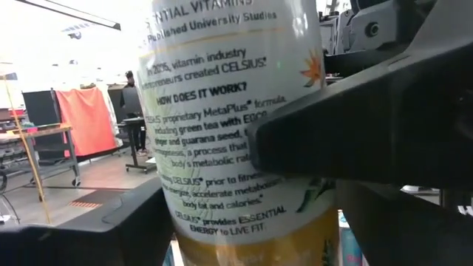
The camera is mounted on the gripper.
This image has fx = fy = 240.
the white canned beverage left-right relation to gripper	left
vertical fingertip jog to the white canned beverage in wrist frame	up: 0.053 meters
